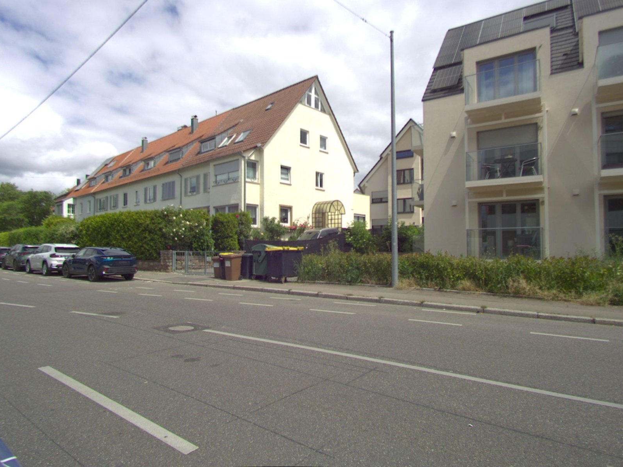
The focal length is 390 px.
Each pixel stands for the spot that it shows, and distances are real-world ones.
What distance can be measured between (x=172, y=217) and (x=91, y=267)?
195 inches

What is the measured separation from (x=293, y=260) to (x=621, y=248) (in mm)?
9936

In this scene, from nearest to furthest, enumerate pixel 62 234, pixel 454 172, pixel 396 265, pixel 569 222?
pixel 396 265, pixel 569 222, pixel 454 172, pixel 62 234

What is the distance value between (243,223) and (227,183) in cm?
405

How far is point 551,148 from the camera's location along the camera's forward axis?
14.5 meters

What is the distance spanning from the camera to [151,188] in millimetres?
36142

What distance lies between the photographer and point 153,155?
39.2m

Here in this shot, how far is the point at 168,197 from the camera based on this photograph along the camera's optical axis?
33768 mm

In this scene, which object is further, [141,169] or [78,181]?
[78,181]

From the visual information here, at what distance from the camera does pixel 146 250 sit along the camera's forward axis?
2037 centimetres

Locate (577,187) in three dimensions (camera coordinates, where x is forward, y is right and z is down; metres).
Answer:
(14.07, 9.13, -1.55)

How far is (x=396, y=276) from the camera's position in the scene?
12382mm

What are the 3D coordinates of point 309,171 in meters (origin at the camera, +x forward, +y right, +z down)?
(29.43, -0.18, -4.58)

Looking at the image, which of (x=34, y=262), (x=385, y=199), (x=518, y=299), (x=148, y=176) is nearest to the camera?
(x=518, y=299)

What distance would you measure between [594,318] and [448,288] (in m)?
4.34

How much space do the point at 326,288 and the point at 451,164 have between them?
7533 millimetres

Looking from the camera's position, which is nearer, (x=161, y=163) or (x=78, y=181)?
(x=161, y=163)

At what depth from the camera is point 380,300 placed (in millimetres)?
10715

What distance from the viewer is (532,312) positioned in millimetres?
8852

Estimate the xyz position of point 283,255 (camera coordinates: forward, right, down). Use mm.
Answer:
(14425, -1057, 781)

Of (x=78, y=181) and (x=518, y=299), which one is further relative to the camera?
(x=78, y=181)

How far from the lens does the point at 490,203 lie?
1559cm

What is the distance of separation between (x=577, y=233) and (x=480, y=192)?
337cm
